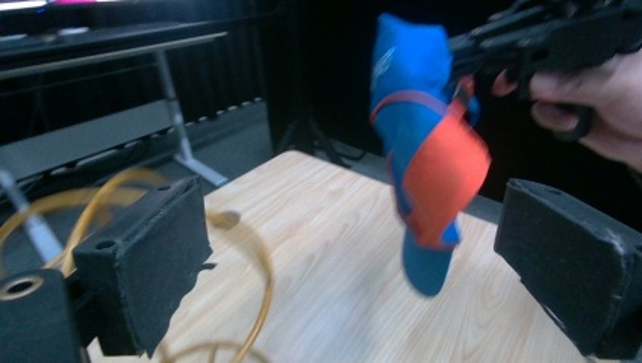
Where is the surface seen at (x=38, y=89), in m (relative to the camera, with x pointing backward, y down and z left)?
(-1.527, -0.431, 1.322)

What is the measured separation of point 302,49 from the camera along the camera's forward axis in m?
1.41

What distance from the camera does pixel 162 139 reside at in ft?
7.17

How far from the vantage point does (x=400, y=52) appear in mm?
219

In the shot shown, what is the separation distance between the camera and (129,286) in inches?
2.47

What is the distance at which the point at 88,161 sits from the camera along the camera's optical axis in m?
1.96

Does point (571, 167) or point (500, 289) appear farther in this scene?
point (571, 167)

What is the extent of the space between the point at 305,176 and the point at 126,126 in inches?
54.76

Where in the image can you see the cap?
[423,152]

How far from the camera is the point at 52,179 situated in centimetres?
179.9

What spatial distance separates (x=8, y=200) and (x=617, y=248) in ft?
7.27

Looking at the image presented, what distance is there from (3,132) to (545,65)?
6.641ft

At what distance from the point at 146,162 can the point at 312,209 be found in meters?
1.71

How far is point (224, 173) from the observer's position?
72.67 inches

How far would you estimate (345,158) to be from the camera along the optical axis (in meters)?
1.91

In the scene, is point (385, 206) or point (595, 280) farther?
point (385, 206)

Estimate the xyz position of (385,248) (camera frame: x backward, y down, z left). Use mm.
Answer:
(-481, 98, -94)

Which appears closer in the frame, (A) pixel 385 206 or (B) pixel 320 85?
(A) pixel 385 206
